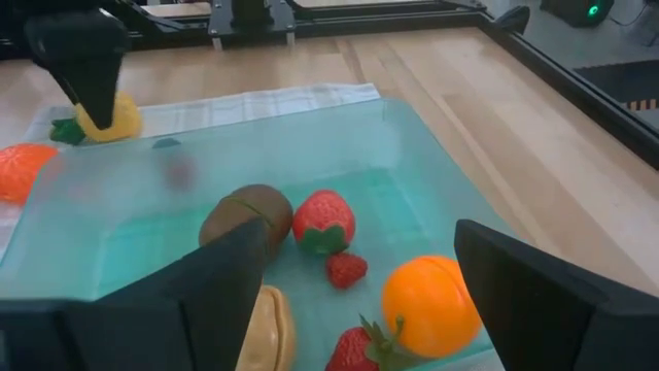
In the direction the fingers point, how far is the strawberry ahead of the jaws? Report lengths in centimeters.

9.6

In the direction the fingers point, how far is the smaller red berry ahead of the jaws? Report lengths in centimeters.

8.9

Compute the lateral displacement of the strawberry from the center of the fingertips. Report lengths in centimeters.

left: 1.3

